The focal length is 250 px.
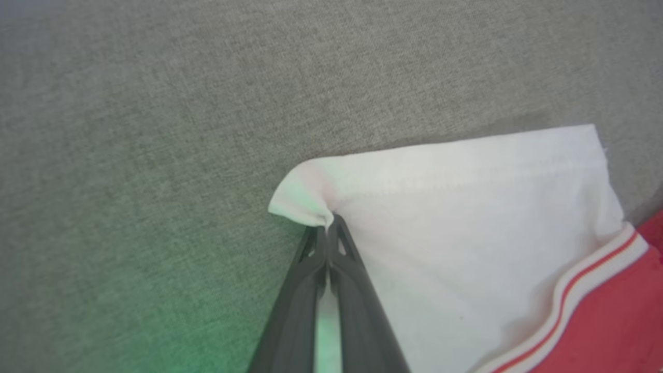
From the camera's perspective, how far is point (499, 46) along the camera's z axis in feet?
0.395

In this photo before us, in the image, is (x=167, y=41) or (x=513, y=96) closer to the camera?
(x=167, y=41)

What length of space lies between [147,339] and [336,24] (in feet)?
0.468

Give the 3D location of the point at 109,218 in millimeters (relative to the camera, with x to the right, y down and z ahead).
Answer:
(-77, 15, 84)

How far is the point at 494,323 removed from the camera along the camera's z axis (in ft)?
0.339

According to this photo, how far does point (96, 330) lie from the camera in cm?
8.1

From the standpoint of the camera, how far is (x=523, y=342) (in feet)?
0.342

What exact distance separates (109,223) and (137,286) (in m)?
0.024

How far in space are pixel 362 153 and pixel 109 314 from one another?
10.8 cm

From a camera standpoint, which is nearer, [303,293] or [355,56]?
[303,293]

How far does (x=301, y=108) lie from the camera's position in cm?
10.2

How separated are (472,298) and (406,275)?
3.1 centimetres

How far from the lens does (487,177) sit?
108mm

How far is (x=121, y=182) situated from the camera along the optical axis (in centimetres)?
8.6

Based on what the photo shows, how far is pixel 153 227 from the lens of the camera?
87mm

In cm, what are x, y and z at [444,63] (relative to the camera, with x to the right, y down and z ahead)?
(5.2, -5.1, 11.5)

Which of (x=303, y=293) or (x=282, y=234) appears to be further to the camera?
(x=282, y=234)

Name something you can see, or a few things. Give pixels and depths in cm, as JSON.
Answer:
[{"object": "white sleeve", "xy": [465, 207], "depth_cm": 10.6}]
